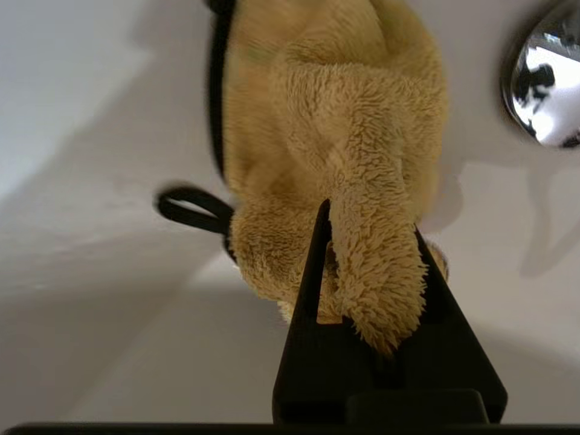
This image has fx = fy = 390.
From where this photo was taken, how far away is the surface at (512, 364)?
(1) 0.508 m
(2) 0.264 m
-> 2
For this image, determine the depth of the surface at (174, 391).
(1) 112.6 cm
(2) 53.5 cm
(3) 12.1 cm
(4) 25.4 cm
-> 4
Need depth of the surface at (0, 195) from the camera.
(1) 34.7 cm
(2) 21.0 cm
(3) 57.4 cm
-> 2
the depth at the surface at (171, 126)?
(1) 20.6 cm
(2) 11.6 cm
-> 1
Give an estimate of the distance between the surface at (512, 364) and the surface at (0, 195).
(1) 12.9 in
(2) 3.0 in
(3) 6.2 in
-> 1
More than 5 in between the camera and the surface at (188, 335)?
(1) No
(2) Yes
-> 2
